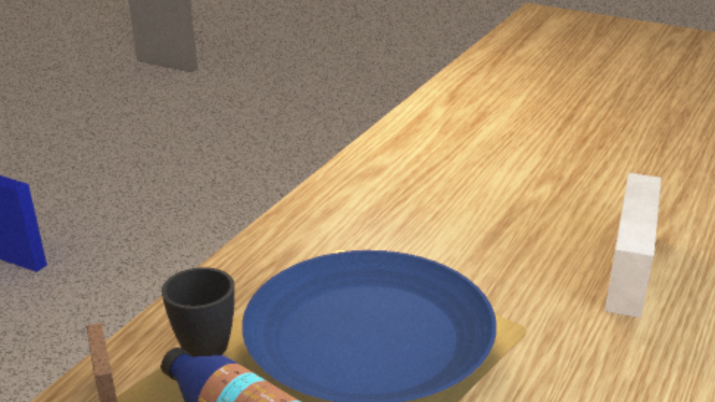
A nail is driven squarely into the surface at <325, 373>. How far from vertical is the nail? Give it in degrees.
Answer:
0
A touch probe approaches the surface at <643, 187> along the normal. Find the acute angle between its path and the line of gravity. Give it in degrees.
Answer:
0
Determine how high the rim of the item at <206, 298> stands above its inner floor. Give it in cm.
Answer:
7
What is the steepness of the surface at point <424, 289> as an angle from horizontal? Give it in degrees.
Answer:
28
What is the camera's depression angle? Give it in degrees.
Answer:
29
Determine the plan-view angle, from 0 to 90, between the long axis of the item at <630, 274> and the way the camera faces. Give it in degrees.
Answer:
19
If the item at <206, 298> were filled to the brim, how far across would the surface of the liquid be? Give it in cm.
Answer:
7
